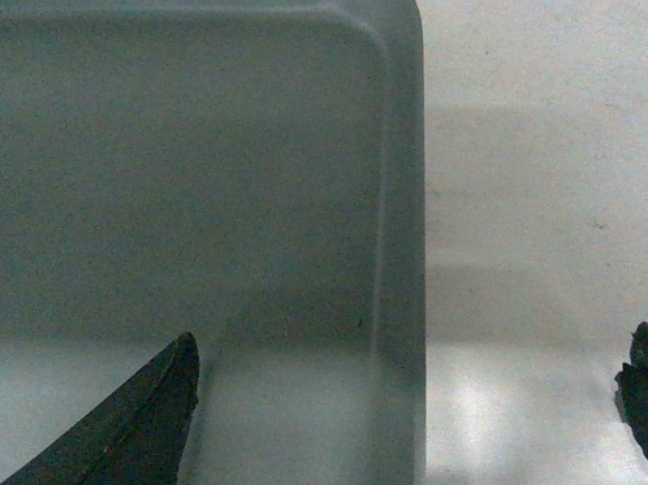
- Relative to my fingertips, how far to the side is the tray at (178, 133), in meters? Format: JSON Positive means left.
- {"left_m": 0.059}
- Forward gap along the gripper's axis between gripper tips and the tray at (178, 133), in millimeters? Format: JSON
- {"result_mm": 58}
